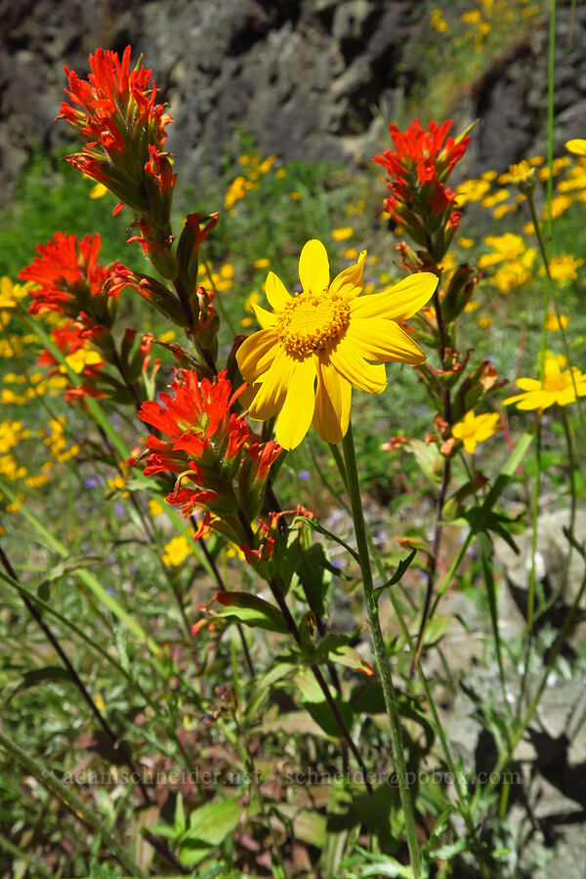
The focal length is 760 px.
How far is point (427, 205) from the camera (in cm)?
21.2
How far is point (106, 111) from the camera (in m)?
0.177
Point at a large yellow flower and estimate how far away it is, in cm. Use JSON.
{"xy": [326, 345], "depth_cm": 16.4}
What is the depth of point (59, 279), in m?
0.254
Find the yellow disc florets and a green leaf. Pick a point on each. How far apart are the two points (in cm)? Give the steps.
Yellow disc florets: at (312, 321), depth ≈ 16.4 cm
Green leaf: at (249, 610), depth ≈ 20.5 cm
Offset across the image ≈ 7.4 cm
Depth offset = 20.5 - 16.4 = 4.1 cm
Total distance = √(offset across the image² + depth offset²) = √(7.4² + 4.1²) = 8.5 cm
